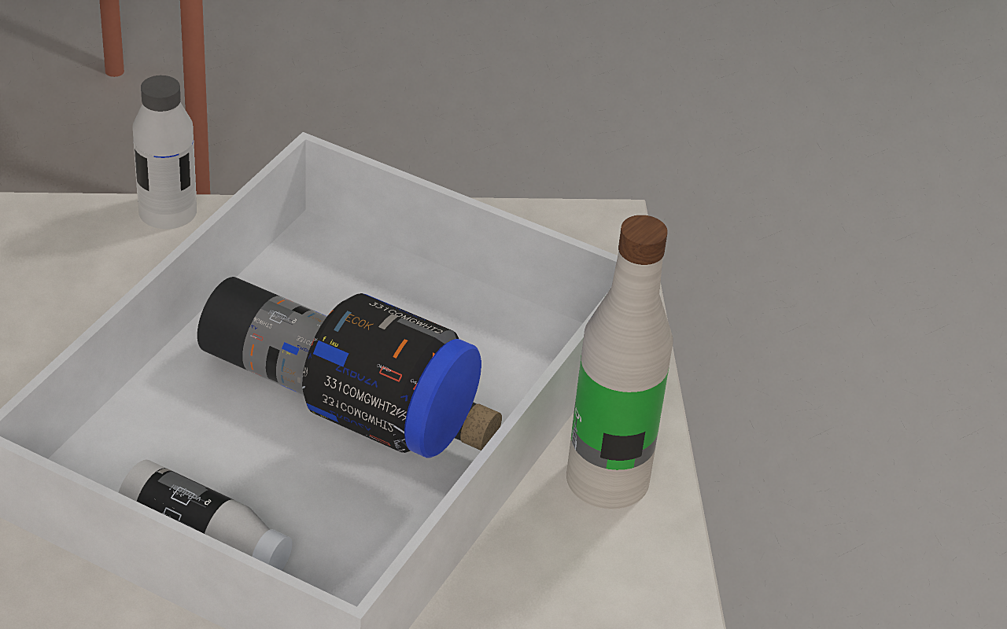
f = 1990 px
1. depth from camera for the spot at pixel (370, 518)
Answer in feet. Number only.
4.5
2. How far apart are the bottle at pixel (206, 512) and the jar at pixel (391, 376) in real space, point to point? Answer in feet. Number only.
0.5
3. Does the bottle at pixel (206, 512) lie beyond 3 feet of the camera?
Yes.
4. Can you estimate how far the spot at pixel (1002, 252) is from the spot at pixel (282, 184)? Answer in feet. Number only.
4.9
